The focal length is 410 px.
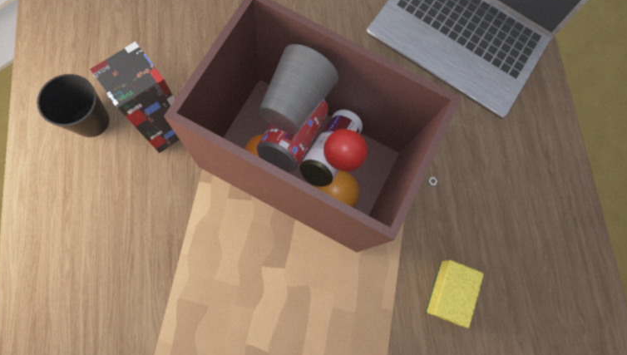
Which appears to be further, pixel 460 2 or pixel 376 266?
pixel 460 2

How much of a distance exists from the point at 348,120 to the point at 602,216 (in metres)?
0.489

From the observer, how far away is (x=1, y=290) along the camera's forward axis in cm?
60.6

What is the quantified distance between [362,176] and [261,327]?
294 mm

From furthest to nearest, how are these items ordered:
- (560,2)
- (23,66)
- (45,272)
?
(560,2) → (23,66) → (45,272)

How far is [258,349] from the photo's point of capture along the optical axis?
61.9 centimetres

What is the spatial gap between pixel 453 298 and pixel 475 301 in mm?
34

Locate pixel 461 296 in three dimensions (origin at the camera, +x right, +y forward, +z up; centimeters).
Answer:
(22.7, 62.8, -18.3)

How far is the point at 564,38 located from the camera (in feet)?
5.524

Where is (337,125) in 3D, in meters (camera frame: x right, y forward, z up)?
(0.036, 0.625, 0.079)

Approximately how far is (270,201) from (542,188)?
1.581 ft

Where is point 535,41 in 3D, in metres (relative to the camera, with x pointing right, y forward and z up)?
(0.425, 0.788, 0.261)

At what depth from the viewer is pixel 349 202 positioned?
2.038ft

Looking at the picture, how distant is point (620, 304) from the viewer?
68.9cm

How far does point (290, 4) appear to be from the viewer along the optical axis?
2.537 feet

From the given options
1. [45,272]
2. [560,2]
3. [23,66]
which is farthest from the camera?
[560,2]

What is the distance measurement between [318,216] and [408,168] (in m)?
0.138

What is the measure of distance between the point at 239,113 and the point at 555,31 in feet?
2.013

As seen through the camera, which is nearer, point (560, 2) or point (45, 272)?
point (45, 272)

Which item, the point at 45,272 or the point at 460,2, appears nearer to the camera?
the point at 45,272

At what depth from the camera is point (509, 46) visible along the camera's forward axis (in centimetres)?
77.9

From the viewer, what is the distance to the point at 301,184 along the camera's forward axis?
0.462 meters

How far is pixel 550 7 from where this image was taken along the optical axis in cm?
76.3
